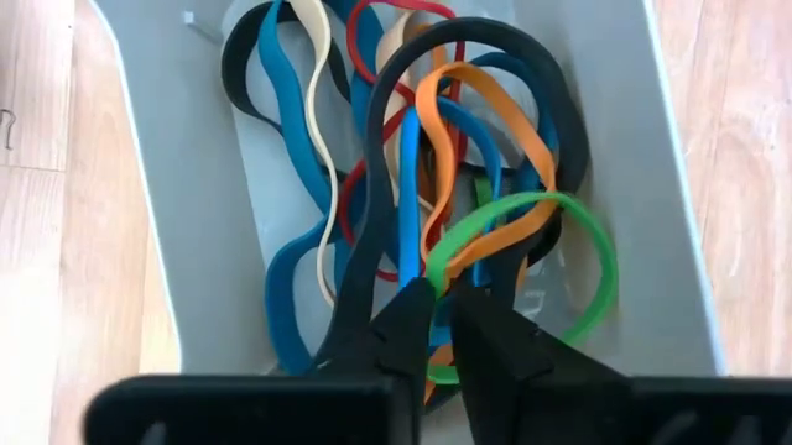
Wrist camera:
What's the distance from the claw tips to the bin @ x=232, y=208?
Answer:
97 millimetres.
